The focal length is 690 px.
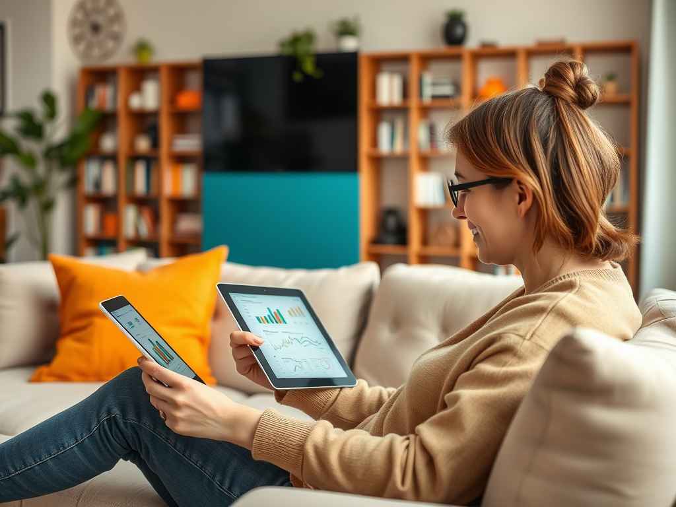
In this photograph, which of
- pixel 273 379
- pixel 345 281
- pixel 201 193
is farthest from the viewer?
pixel 201 193

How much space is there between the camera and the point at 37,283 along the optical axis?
7.70 ft

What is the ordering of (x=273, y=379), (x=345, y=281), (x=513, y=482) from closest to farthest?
1. (x=513, y=482)
2. (x=273, y=379)
3. (x=345, y=281)

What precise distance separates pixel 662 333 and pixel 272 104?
4156 millimetres

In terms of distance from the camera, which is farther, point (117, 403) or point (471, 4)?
point (471, 4)

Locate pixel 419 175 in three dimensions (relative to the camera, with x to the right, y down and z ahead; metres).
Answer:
(0.56, -0.54, 4.78)

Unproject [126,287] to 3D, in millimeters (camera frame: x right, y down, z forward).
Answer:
(-689, 111, 2250)

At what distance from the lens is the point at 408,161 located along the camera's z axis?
4.95 meters

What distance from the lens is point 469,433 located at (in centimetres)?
90

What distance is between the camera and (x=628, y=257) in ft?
3.90

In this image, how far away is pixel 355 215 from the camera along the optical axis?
471 cm

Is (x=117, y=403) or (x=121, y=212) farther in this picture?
(x=121, y=212)

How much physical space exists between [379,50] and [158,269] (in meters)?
3.20

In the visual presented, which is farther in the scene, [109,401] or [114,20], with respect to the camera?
[114,20]

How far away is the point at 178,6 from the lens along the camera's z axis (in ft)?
18.0

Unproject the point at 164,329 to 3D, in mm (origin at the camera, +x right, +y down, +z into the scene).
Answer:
(-545, 238, 2174)

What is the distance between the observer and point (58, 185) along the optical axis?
561 cm

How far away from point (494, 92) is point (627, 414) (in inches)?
159

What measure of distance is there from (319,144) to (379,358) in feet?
9.84

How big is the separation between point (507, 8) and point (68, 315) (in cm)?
373

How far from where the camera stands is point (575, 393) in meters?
0.79

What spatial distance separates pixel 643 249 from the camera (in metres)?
3.96

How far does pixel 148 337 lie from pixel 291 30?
438 centimetres
